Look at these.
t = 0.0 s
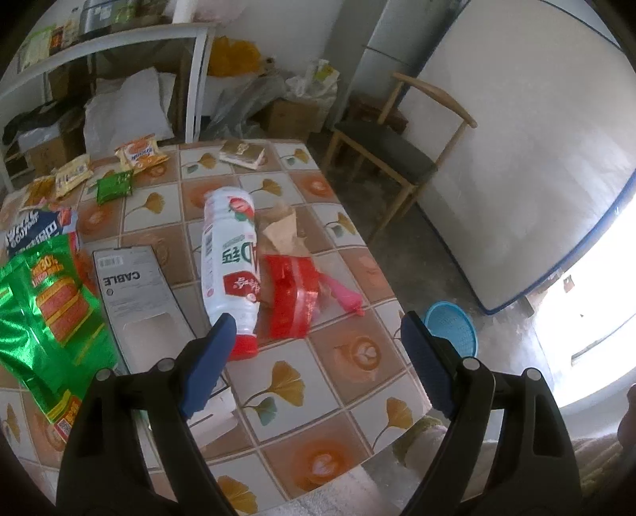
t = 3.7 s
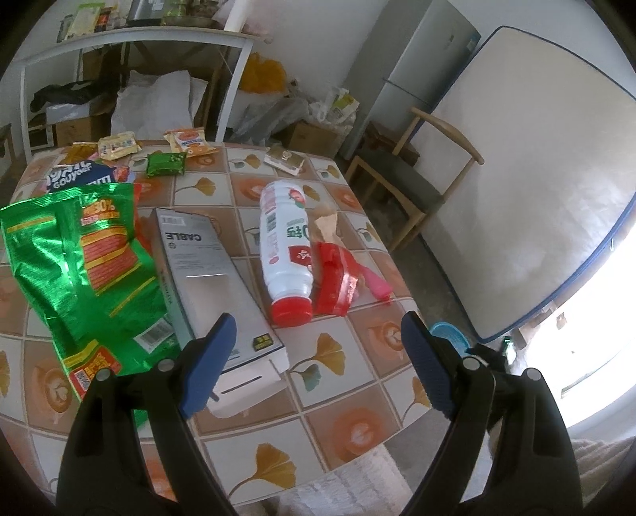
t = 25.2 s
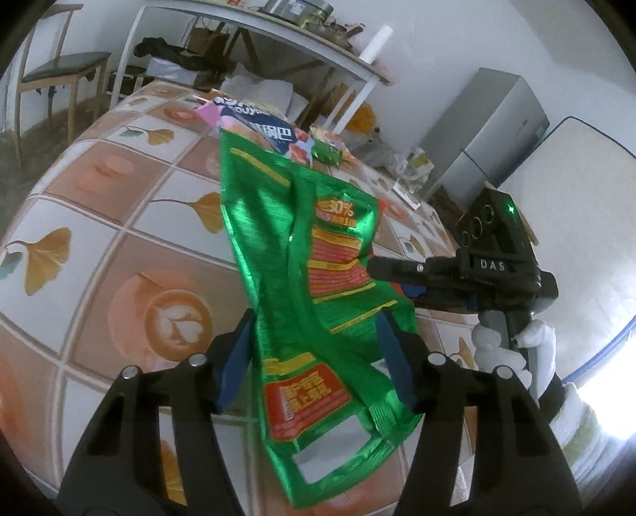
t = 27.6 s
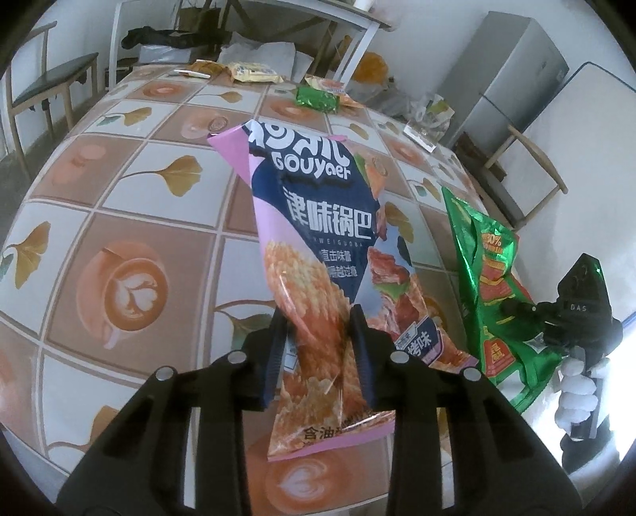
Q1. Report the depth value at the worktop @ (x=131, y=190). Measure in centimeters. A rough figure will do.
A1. 13cm

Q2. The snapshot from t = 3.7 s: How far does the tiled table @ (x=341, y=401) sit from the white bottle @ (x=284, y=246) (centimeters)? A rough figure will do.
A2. 17cm

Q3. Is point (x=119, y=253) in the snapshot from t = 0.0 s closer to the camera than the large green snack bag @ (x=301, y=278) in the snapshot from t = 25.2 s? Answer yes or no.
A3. No

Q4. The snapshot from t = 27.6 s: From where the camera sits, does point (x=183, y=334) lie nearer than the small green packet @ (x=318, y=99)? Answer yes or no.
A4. Yes

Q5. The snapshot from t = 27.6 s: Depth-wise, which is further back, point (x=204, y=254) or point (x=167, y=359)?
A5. Point (x=204, y=254)

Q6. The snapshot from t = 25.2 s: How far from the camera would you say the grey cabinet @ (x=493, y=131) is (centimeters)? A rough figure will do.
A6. 131cm

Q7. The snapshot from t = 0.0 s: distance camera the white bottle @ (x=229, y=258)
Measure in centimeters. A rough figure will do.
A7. 22cm

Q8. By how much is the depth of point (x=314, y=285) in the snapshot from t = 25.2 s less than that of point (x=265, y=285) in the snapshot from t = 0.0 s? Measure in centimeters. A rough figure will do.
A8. 9cm

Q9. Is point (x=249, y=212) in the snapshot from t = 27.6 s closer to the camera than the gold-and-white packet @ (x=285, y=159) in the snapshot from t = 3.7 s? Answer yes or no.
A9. Yes

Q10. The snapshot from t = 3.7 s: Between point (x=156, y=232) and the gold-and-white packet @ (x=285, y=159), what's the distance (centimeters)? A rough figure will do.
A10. 31cm

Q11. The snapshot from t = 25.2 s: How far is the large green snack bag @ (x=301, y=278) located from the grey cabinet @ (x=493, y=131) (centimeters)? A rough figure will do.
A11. 197cm

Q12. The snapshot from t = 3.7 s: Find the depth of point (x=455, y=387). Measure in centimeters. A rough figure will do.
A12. 6cm

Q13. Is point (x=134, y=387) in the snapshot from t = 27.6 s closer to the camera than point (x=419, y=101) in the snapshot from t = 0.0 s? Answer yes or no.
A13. Yes

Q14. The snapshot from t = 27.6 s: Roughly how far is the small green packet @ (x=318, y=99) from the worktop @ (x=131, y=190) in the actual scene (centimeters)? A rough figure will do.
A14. 30cm

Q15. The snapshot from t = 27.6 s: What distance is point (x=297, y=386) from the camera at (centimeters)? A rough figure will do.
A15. 9cm

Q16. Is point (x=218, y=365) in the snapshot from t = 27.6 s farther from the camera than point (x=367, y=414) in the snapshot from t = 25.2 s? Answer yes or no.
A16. No

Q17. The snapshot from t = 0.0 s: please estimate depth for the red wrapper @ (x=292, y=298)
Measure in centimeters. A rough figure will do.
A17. 25cm

